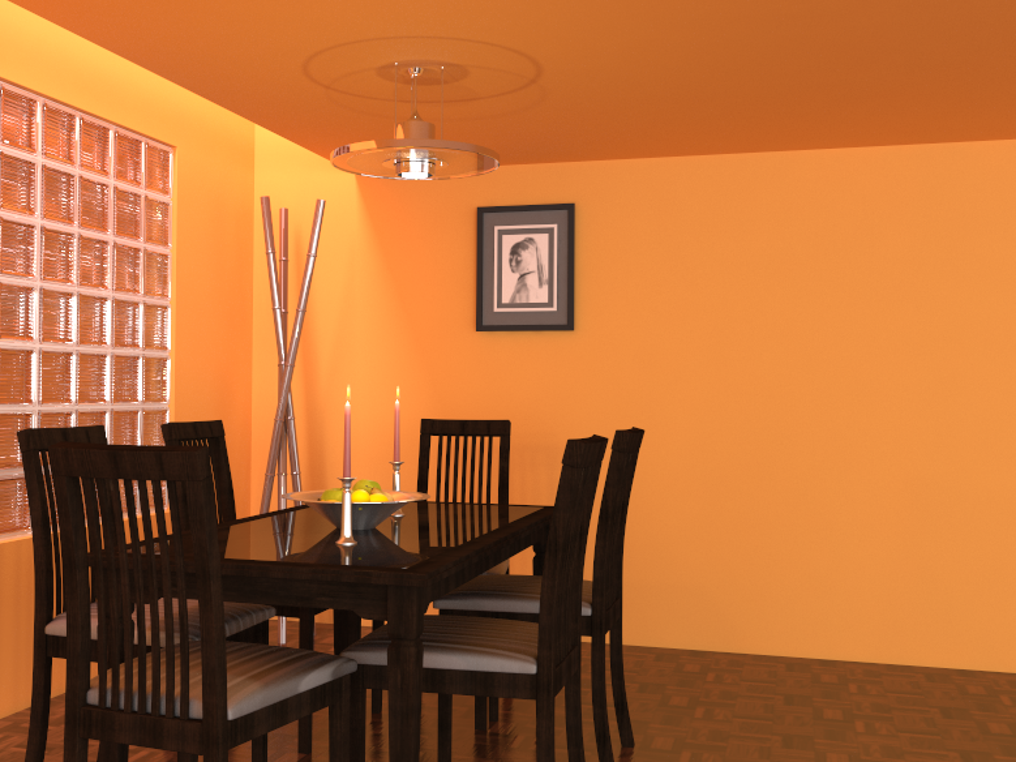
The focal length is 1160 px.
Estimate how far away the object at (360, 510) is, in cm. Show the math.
Edge pixels: (287, 496), (429, 497)
Real span: about 32.2 cm
Span in pixels = sqrt((429 - 287)^2 + (497 - 496)^2) = 142 px
Depth = focal length * real span / span in pixels = 1160 * 32.2 / 142 = 263.0 cm
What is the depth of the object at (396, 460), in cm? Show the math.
Edge pixels: (395, 401), (400, 518)
Real span: about 29.2 cm
Span in pixels = sqrt((400 - 395)^2 + (518 - 401)^2) = 117 px
Depth = focal length * real span / span in pixels = 1160 * 29.2 / 117 = 289.5 cm
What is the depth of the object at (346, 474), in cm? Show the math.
Edge pixels: (347, 387), (347, 546)
Real span: about 32.3 cm
Span in pixels = 546 - 387 = 159 px
Depth = focal length * real span / span in pixels = 1160 * 32.3 / 159 = 235.6 cm
